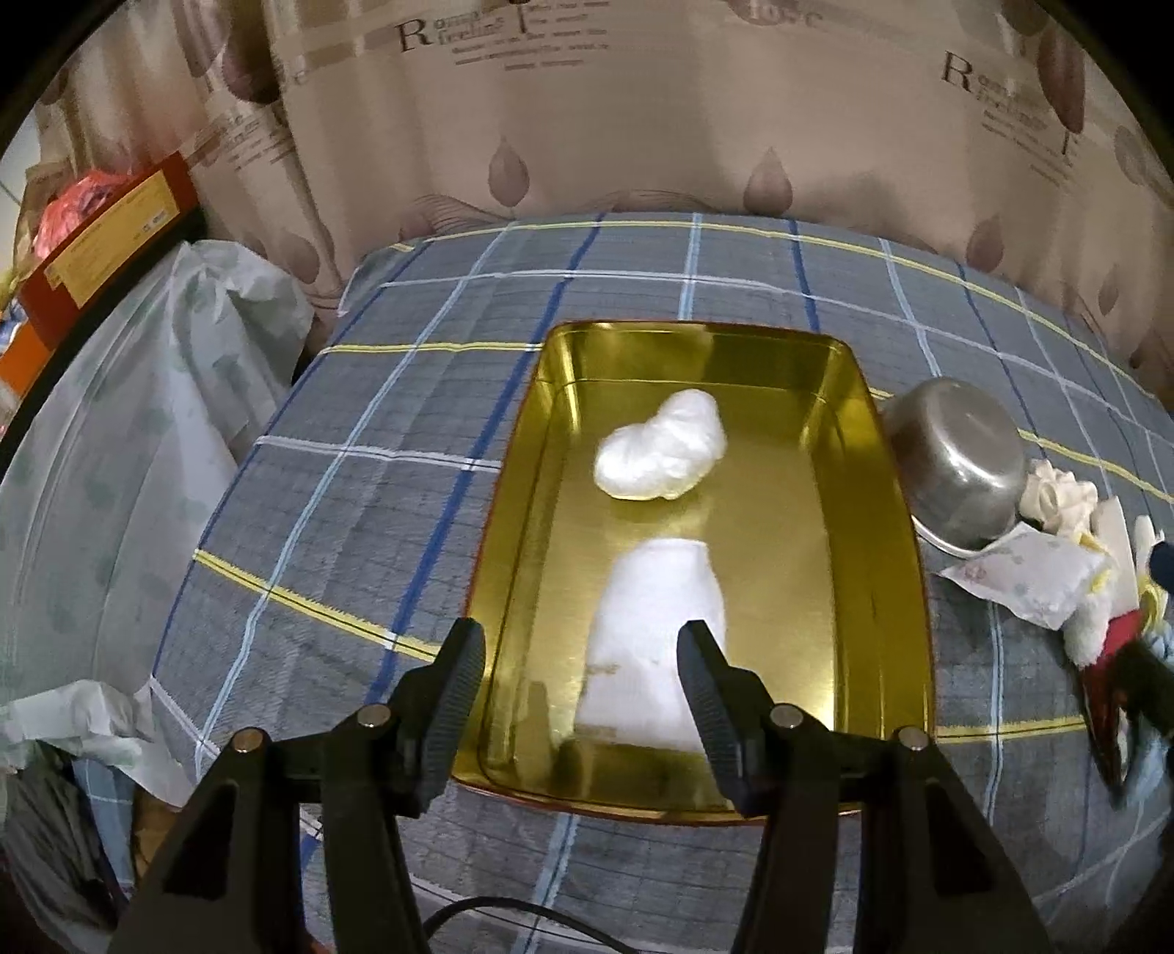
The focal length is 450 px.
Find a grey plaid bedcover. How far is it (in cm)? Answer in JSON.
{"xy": [353, 529], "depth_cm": 24.4}
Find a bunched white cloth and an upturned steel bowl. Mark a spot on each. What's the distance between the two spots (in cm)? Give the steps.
Bunched white cloth: pixel (661, 456), depth ≈ 20.0 cm
Upturned steel bowl: pixel (954, 463), depth ≈ 17.7 cm
Offset across the image ≈ 16.3 cm
Depth offset = 20.0 − 17.7 = 2.3 cm
Straight-line distance = √(offset across the image² + depth offset²) = √(16.3² + 2.3²) = 16.5 cm
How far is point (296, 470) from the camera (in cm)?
27.9
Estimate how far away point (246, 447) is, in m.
0.62
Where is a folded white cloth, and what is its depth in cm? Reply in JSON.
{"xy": [654, 639], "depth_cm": 15.7}
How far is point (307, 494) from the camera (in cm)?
26.4
